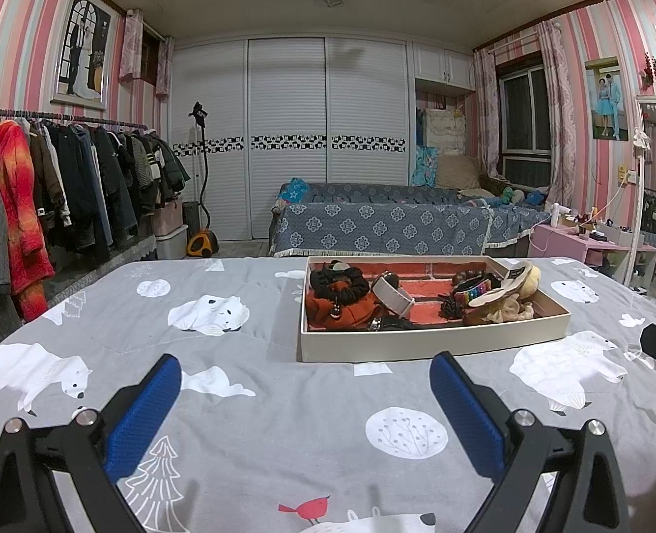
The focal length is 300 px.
Q: Give me the range from the camera to the spot at pixel x=420, y=137. I need it in metres. Just the number.
A: 3.45
Q: Give me the range from the camera to the spot at pixel x=168, y=220. I need it in metres. Just the number.
A: 2.58
Q: Give me the range from the camera to the spot at pixel x=164, y=445. I need it in metres. Just the number.
A: 0.17
Q: Give me the range from the camera to the spot at pixel x=261, y=311. I need it in metres. Just the number.
A: 0.37
Q: Give me the range from the camera to the spot at pixel x=259, y=139. I need it in metres. Just the number.
A: 3.23
Q: Give me the range from the camera to the spot at pixel x=268, y=299. I need it in metres. Just the number.
A: 0.41
Q: Checking: how far is the spot at pixel x=413, y=187 from my camera right now? I need it in metres. Just the number.
A: 3.35
